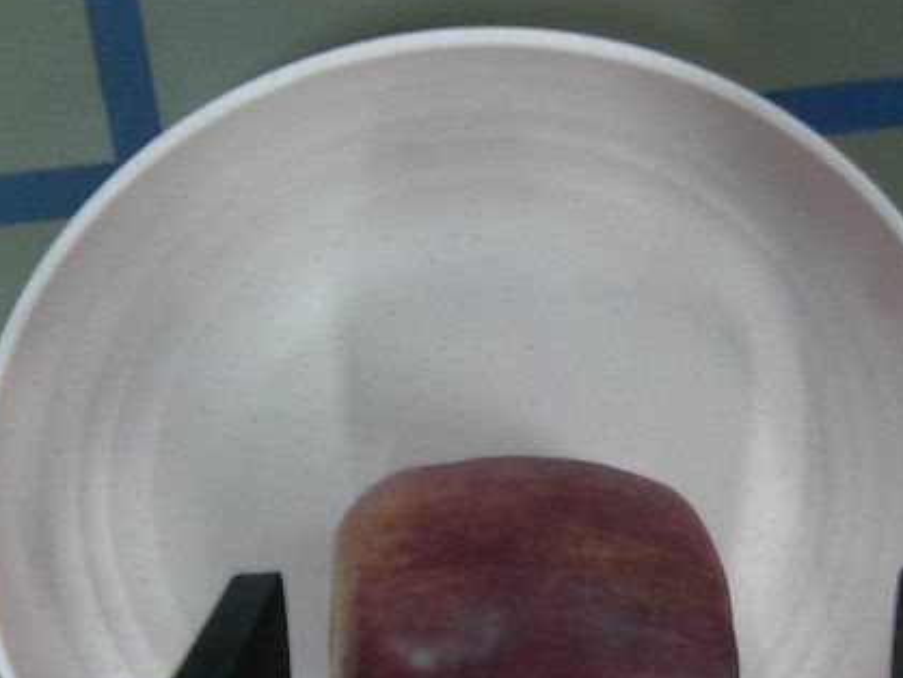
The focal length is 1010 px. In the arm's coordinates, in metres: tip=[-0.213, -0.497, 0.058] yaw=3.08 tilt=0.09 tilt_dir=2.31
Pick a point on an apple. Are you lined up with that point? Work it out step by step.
Apple: at (536, 666)
Spot straight below the gripper: (589, 595)
Gap right in the picture ≈ -0.010 m
Gap up in the picture ≈ -0.002 m
Picture right, in the arm's axes = (cos(yaw), sin(yaw)) = (cos(3.08), sin(3.08)) = (-0.998, 0.062)
Picture up, in the arm's axes = (-sin(yaw), cos(yaw)) = (-0.062, -0.998)
Move = gap right × picture right + gap up × picture up = -0.010 × (-0.998, 0.062) + (-0.002) × (-0.062, -0.998) = (0.010, 0.001) m
Target = tip + move = (-0.213, -0.497) + (0.010, 0.001) = (-0.203, -0.496) m
Length of the move = √(0.010² + 0.001²) = 0.010 m
Lined up (within 0.02 m)? 0.010 < 0.02, so yes
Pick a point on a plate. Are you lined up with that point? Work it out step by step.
Plate: at (459, 268)
Spot straight below the gripper: (589, 595)
Gap right in the picture ≈ -0.020 m
Gap up in the picture ≈ 0.043 m
Picture right, in the arm's axes = (cos(yaw), sin(yaw)) = (cos(3.08), sin(3.08)) = (-0.998, 0.062)
Picture up, in the arm's axes = (-sin(yaw), cos(yaw)) = (-0.062, -0.998)
Move = gap right × picture right + gap up × picture up = -0.020 × (-0.998, 0.062) + 0.043 × (-0.062, -0.998) = (0.017, -0.044) m
Target = tip + move = (-0.213, -0.497) + (0.017, -0.044) = (-0.196, -0.541) m
Length of the move = √(0.017² + (-0.044)²) = 0.047 m
Lined up (within 0.02 m)? 0.047 ≥ 0.02, so no
